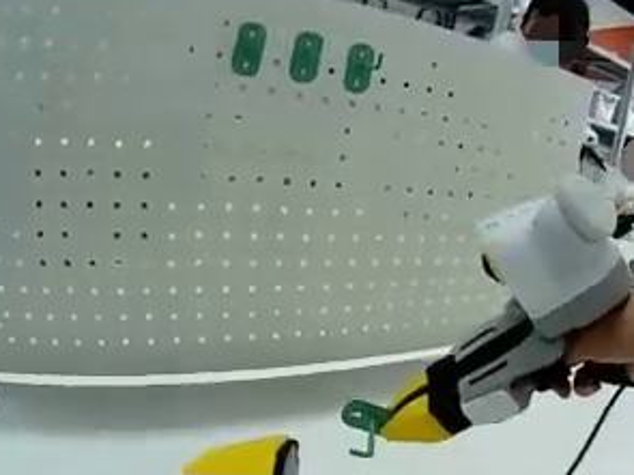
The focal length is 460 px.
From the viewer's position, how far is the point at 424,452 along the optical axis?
0.37 m

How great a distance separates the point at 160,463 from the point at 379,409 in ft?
0.65

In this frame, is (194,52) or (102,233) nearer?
(194,52)

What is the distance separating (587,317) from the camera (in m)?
0.20

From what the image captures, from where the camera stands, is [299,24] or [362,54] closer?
[299,24]

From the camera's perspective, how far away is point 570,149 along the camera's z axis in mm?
501

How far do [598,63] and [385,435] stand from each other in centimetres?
395.4

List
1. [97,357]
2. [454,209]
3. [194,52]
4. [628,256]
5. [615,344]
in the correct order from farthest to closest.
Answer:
[628,256] → [454,209] → [97,357] → [194,52] → [615,344]

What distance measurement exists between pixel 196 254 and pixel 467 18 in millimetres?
3185

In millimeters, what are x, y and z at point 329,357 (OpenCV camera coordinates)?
(10, 130, 487)

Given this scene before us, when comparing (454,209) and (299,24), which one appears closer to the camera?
(299,24)

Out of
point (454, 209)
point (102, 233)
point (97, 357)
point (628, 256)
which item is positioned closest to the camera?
point (102, 233)

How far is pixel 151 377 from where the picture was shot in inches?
17.24

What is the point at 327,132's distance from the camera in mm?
407

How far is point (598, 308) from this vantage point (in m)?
0.20

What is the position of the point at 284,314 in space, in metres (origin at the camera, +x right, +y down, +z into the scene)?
(-0.034, 0.076, 0.454)

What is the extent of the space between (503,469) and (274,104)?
378 mm

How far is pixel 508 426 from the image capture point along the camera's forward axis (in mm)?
401

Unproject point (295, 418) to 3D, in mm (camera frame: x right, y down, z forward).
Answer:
(-29, 167, 408)

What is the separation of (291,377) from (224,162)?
0.757ft

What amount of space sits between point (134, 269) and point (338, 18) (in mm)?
285

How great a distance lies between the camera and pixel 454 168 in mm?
459

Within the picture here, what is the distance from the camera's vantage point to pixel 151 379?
436mm
